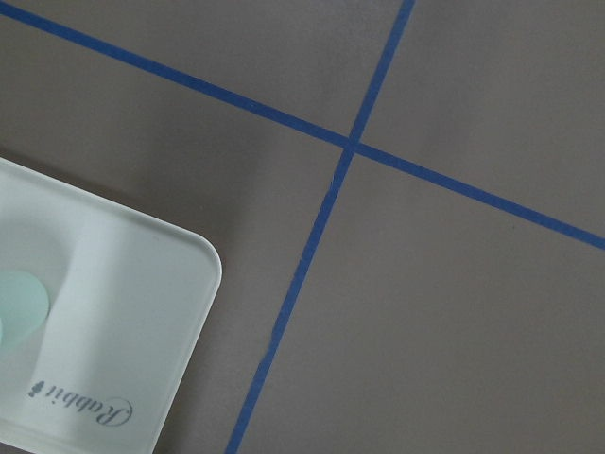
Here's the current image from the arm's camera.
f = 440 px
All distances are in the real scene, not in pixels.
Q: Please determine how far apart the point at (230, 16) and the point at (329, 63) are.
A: About 0.093 meters, straight-line.
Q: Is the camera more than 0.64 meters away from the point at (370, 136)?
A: No
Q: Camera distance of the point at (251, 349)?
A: Depth: 0.383 meters.
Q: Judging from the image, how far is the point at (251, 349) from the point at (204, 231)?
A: It's about 0.112 meters.
